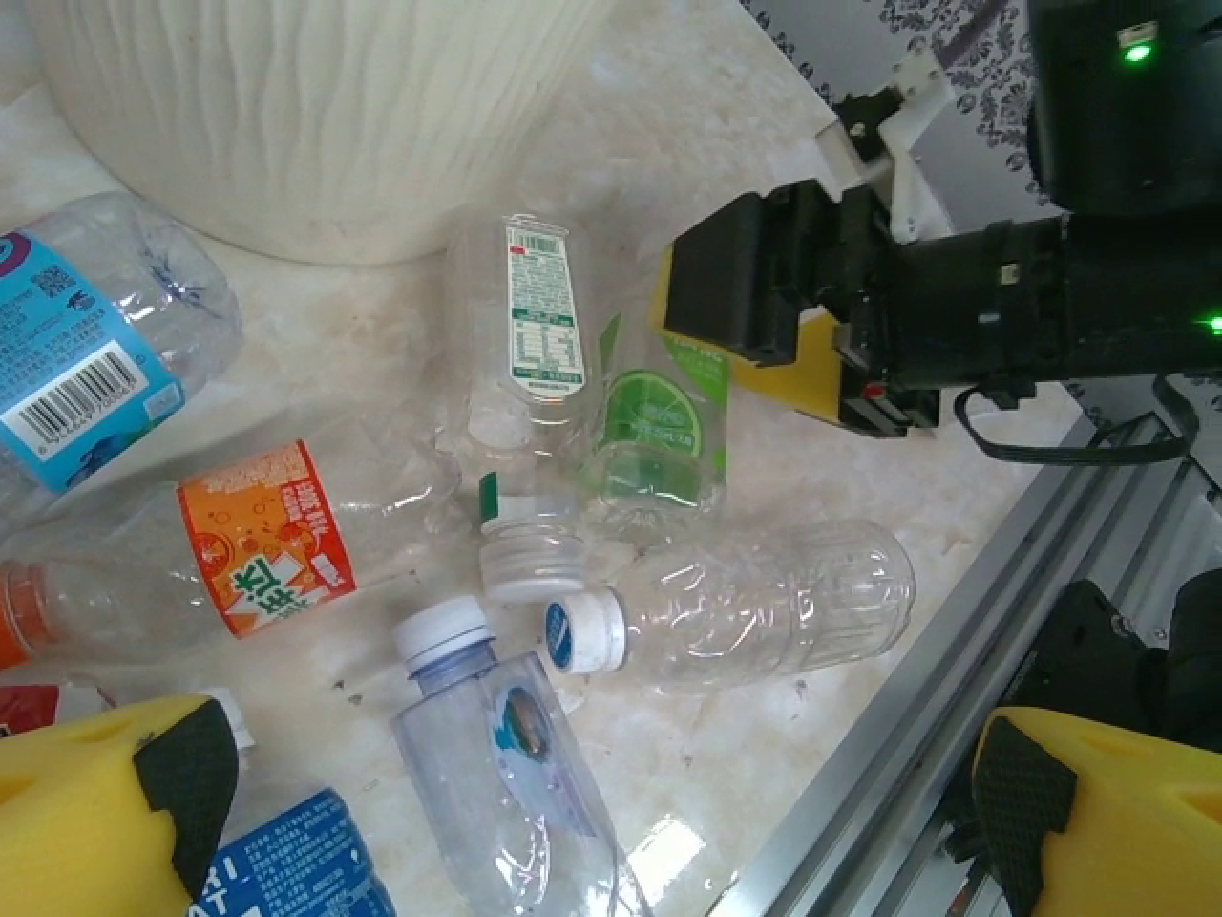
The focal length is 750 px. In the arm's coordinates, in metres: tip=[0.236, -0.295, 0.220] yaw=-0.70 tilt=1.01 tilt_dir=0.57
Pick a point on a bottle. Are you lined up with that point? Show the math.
Bottle: at (732, 610)
Going straight down, the gripper lands at: (349, 814)
Offset right in the image ≈ 0.123 m
Offset up in the image ≈ 0.073 m
Image right, in the arm's axes = (cos(yaw), sin(yaw)) = (cos(-0.70), sin(-0.70)) = (0.765, -0.644)
Image up, in the arm's axes = (-sin(yaw), cos(yaw)) = (0.644, 0.765)
Move = offset right × image right + offset up × image up = 0.123 × (0.765, -0.644) + 0.073 × (0.644, 0.765) = (0.141, -0.023) m
Target = tip + move = (0.236, -0.295) + (0.141, -0.023) = (0.377, -0.318) m
Length of the move = √(0.141² + (-0.023)²) = 0.143 m
Lined up (within 0.02 m)? 0.143 ≥ 0.02, so no
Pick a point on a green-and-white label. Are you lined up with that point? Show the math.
Green-and-white label: at (545, 342)
Going straight down, the gripper lands at: (349, 814)
Offset right in the image ≈ 0.039 m
Offset up in the image ≈ 0.169 m
Image right, in the arm's axes = (cos(yaw), sin(yaw)) = (cos(-0.70), sin(-0.70)) = (0.765, -0.644)
Image up, in the arm's axes = (-sin(yaw), cos(yaw)) = (0.644, 0.765)
Move = offset right × image right + offset up × image up = 0.039 × (0.765, -0.644) + 0.169 × (0.644, 0.765) = (0.139, 0.104) m
Target = tip + move = (0.236, -0.295) + (0.139, 0.104) = (0.375, -0.191) m
Length of the move = √(0.139² + 0.104²) = 0.174 m
Lined up (within 0.02 m)? 0.174 ≥ 0.02, so no
